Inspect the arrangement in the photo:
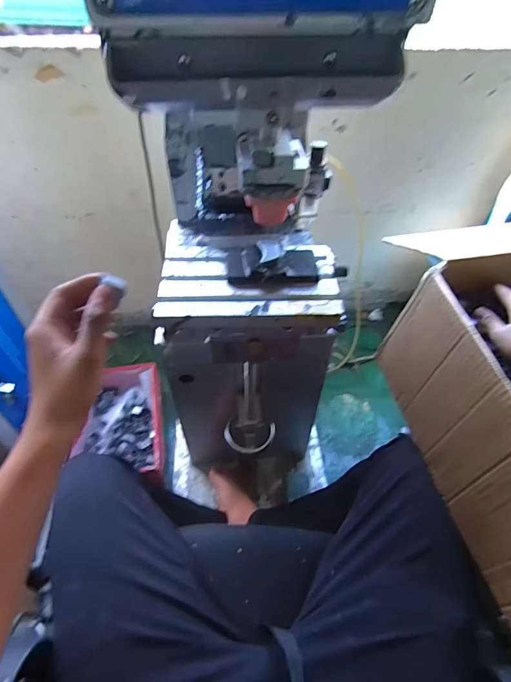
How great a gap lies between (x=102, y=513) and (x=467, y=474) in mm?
479

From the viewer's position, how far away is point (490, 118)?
1102 millimetres

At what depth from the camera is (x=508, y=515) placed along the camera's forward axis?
411mm

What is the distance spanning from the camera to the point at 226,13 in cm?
18.8

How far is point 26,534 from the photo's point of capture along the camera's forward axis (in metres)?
0.303

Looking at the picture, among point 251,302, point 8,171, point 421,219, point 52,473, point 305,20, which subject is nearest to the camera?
point 305,20

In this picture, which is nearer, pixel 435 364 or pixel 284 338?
pixel 284 338

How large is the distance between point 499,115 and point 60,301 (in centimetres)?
132.3

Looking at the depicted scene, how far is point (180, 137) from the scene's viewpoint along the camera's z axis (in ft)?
1.916

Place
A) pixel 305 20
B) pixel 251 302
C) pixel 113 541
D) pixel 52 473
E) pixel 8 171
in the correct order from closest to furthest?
pixel 305 20, pixel 52 473, pixel 251 302, pixel 113 541, pixel 8 171

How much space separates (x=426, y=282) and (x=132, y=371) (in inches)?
39.11

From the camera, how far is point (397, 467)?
1.836ft

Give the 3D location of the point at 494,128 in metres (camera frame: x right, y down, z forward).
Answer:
(0.717, -0.635, 1.127)

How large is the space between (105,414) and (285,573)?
85.4cm

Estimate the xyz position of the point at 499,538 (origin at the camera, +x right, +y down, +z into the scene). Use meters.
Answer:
(0.275, 0.222, 0.424)

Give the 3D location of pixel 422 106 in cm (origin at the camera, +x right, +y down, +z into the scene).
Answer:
(47.0, -65.8, 105.5)

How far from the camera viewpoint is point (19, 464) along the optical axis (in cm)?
30.0

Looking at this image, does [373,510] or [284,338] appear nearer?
[284,338]

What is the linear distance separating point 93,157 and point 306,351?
0.922 m

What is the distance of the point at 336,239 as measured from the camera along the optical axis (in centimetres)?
135.0

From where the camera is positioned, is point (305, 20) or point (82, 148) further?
point (82, 148)

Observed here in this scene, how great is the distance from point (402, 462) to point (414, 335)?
0.190 meters

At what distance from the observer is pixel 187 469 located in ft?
3.515
